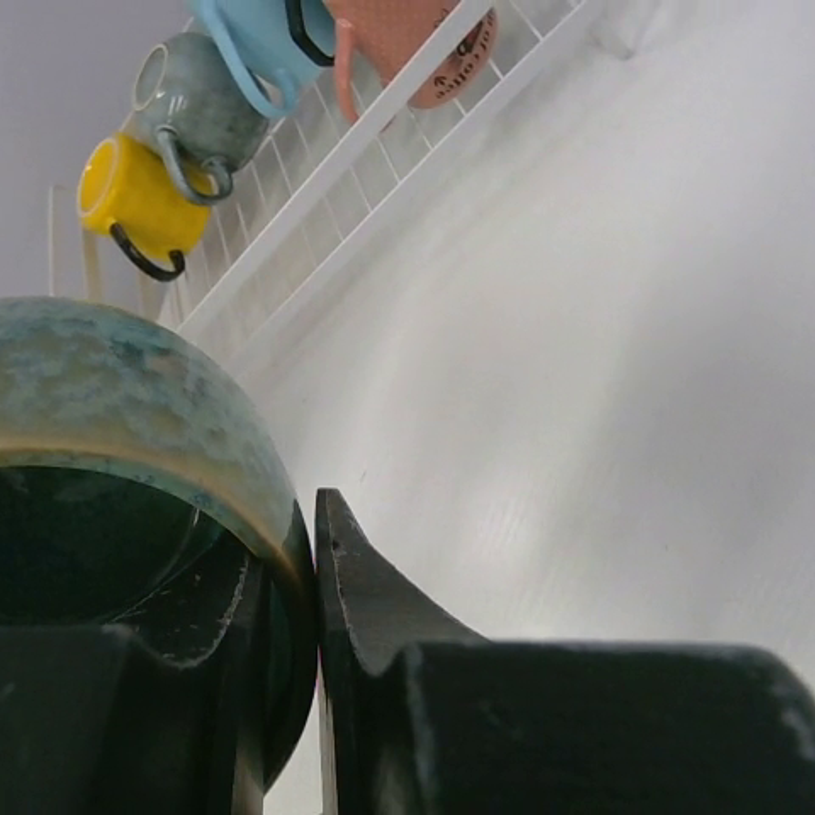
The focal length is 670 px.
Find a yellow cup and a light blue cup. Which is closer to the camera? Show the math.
Yellow cup: pixel (129, 202), depth ~ 52.6 cm
Light blue cup: pixel (250, 29), depth ~ 45.3 cm
Compare the depths: 45.3 < 52.6
Closer: light blue cup
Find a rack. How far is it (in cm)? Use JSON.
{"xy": [330, 179], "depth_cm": 36.6}
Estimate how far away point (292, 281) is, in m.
0.529
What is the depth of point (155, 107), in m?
0.494
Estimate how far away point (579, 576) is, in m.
0.315
